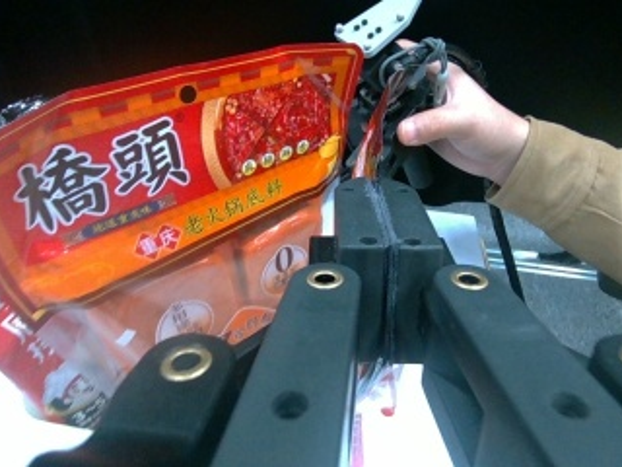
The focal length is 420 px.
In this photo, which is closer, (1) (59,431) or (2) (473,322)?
(2) (473,322)

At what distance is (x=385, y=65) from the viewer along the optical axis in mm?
303

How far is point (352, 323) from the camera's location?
0.224ft

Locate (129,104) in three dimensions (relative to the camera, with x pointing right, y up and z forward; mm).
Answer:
(-71, 51, 172)

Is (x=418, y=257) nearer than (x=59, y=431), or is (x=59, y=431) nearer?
(x=418, y=257)

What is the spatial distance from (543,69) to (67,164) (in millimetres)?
678

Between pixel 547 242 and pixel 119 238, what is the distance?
5.270 ft

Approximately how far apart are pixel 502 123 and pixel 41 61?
114.7cm

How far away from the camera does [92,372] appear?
10.70 inches

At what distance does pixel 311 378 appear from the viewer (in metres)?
0.057

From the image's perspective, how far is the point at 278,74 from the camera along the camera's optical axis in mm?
207

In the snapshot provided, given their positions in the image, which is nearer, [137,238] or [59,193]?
[59,193]

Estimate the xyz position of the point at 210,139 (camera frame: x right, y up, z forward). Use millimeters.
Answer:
(-46, 44, 201)

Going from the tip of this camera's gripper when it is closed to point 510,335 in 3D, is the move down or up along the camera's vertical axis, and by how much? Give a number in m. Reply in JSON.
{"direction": "down", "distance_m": 0.020}

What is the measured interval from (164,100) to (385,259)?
13.2 centimetres

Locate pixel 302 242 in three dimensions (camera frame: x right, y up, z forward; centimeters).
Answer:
(-0.5, -0.5, 26.2)

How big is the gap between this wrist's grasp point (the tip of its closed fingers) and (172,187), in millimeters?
122

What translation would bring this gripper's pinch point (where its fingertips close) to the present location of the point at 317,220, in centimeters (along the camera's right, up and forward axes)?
(-0.8, 0.3, 16.0)

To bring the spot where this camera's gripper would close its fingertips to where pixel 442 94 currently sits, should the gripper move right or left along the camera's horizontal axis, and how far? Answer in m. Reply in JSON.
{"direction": "right", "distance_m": 0.089}

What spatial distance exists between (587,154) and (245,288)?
0.302 metres

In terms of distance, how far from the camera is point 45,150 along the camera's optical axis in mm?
159

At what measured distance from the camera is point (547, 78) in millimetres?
625

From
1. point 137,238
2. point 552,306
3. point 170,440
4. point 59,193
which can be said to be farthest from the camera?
point 552,306

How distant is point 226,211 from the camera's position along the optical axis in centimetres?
22.4

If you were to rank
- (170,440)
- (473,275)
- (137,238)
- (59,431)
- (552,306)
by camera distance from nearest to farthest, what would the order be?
1. (170,440)
2. (473,275)
3. (137,238)
4. (59,431)
5. (552,306)

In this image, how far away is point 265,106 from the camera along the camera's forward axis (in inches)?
8.31

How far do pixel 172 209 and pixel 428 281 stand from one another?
15.3cm
